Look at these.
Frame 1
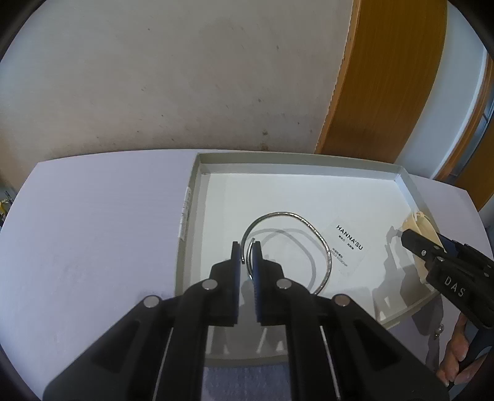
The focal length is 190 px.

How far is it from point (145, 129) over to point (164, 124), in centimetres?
3.4
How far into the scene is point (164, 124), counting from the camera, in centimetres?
24.1
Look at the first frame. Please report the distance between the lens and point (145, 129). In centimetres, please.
24.3
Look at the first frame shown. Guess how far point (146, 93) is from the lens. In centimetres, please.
19.9
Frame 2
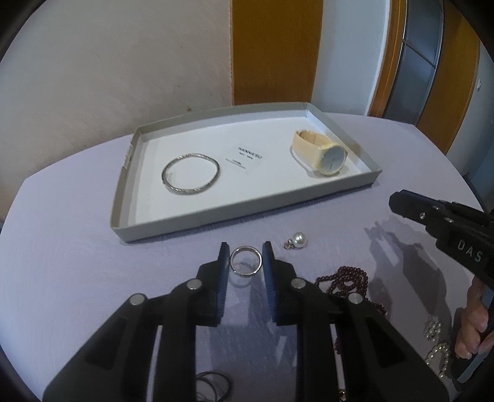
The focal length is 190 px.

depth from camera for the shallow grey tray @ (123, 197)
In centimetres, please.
17.1
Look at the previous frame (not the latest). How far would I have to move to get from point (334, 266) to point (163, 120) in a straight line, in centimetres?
27.7
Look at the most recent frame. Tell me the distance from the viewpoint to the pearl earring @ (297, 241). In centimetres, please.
16.1
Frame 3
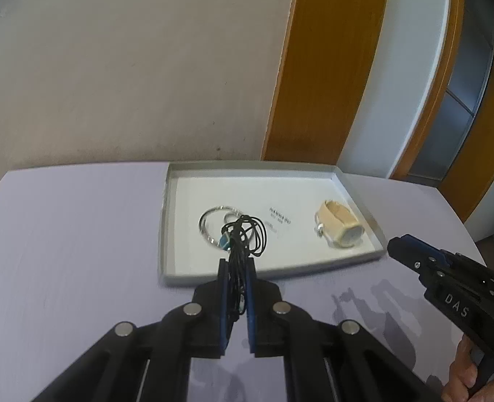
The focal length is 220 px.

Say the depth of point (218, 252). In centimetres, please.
25.2
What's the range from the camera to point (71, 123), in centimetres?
30.2
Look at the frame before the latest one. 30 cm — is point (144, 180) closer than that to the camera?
yes
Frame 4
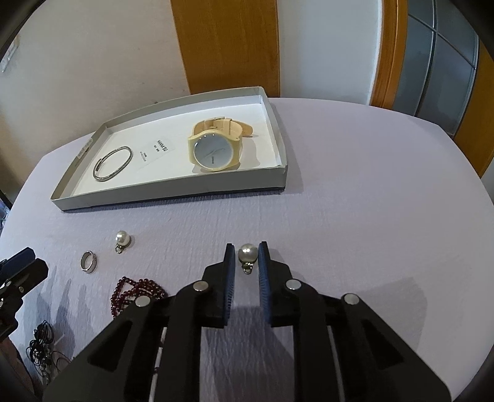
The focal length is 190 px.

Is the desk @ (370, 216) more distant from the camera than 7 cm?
yes
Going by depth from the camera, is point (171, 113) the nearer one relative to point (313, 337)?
no
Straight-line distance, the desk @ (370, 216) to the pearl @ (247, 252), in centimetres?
10.9
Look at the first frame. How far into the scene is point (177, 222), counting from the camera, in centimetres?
17.3
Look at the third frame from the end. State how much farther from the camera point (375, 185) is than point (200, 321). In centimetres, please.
14.7
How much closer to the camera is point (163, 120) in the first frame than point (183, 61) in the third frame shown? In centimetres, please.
4.9
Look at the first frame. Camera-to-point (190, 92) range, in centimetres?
20.6
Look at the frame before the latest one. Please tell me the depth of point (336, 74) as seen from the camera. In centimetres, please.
31.0
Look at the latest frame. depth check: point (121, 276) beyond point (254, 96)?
no
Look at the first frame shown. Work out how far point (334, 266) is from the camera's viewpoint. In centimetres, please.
15.2
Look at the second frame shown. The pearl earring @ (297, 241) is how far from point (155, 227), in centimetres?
12.3
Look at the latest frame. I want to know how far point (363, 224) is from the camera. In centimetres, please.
13.5
